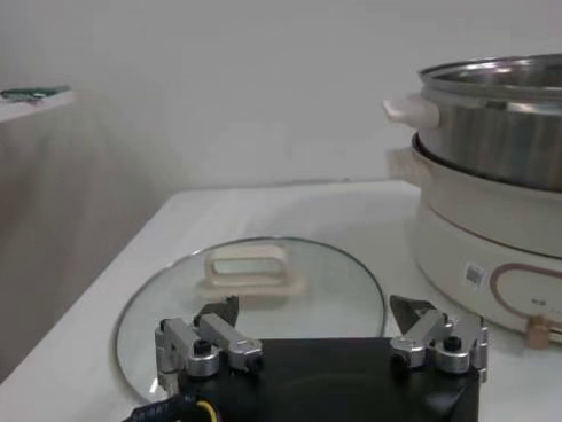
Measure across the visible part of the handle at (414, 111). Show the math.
Physical span: about 4.9 cm
Edge pixels: (384, 111), (438, 111)
Span in pixels = 438 - 384 = 54 px
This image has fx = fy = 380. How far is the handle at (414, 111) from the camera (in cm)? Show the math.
Distance from the camera = focal length * physical span / span in pixels = 380 * 4.9 / 54 = 34.5 cm
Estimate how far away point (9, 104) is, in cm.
47.6
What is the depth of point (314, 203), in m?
0.67
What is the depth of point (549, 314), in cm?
31.1
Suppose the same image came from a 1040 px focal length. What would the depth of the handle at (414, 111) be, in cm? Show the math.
Distance from the camera = focal length * physical span / span in pixels = 1040 * 4.9 / 54 = 94.4 cm
